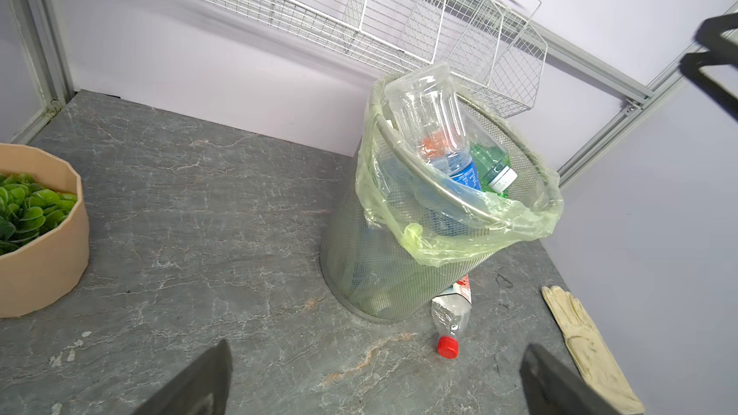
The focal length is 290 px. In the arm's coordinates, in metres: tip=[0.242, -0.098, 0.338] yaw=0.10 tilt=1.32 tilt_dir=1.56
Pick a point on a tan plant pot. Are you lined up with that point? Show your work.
Tan plant pot: pixel (21, 284)
Spot straight below the gripper: below the image
Error right in the image ≈ -0.233 m
Error up in the image ≈ 0.117 m
Image right, in the arm's axes = (cos(yaw), sin(yaw)) = (cos(0.10), sin(0.10)) = (0.995, 0.100)
Image up, in the arm's axes = (-sin(yaw), cos(yaw)) = (-0.100, 0.995)
Move = error right × image right + error up × image up = -0.233 × (0.995, 0.100) + 0.117 × (-0.100, 0.995) = (-0.244, 0.093) m
Target = tip + move = (0.242, -0.098) + (-0.244, 0.093) = (-0.002, -0.005) m
Length of the move = √((-0.244)² + 0.093²) = 0.261 m
Lined up (within 0.02 m)? 0.261 ≥ 0.02, so no
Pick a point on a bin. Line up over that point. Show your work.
Bin: pixel (416, 228)
Spot straight below the gripper: below the image
Error right in the image ≈ 0.098 m
Error up in the image ≈ 0.167 m
Image right, in the arm's axes = (cos(yaw), sin(yaw)) = (cos(0.10), sin(0.10)) = (0.995, 0.100)
Image up, in the arm's axes = (-sin(yaw), cos(yaw)) = (-0.100, 0.995)
Move = error right × image right + error up × image up = 0.098 × (0.995, 0.100) + 0.167 × (-0.100, 0.995) = (0.081, 0.176) m
Target = tip + move = (0.242, -0.098) + (0.081, 0.176) = (0.323, 0.078) m
Length of the move = √(0.081² + 0.176²) = 0.194 m
Lined up before moving (within 0.02 m)? 0.194 ≥ 0.02, so no
